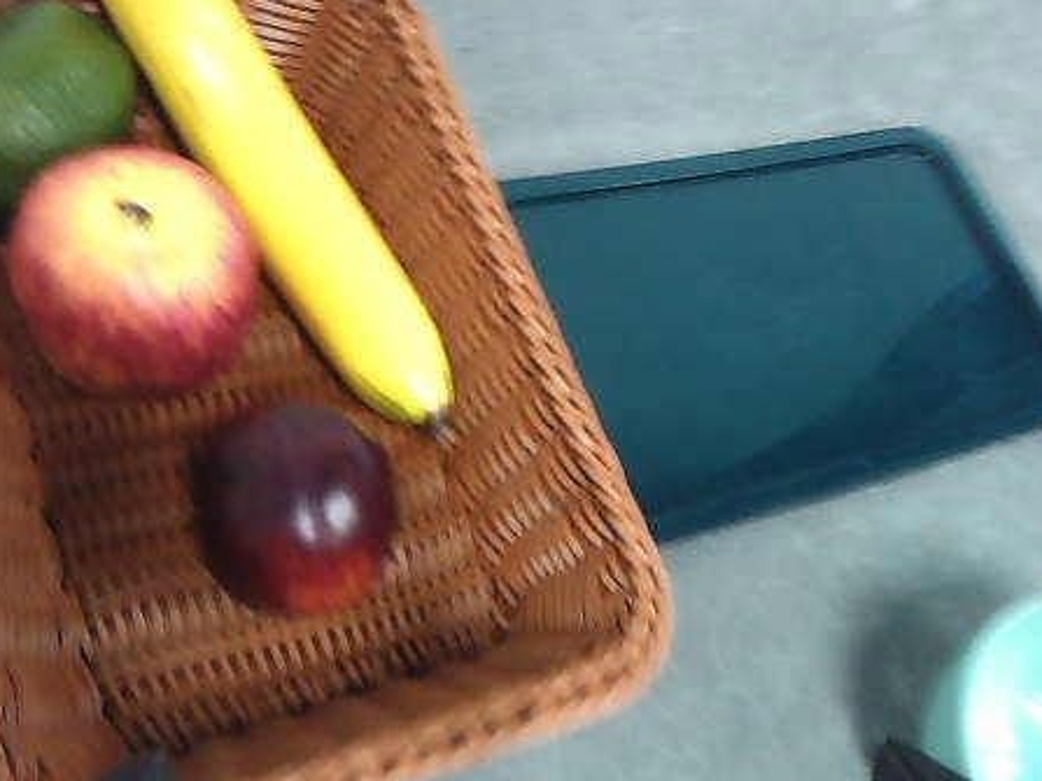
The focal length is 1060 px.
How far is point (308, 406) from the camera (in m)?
0.30
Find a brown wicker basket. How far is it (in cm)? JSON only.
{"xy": [78, 637], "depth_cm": 31.2}
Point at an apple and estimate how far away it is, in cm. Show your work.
Location: (134, 262)
Endpoints: (134, 145), (134, 390)
Apparent size = 390 - 145 = 245 px
Physical size ≈ 7.0 cm
Depth = focal length · physical size / apparent size = 1060 · 7.0 / 245 = 30.3 cm
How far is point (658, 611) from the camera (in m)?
0.32
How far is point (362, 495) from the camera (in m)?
0.30
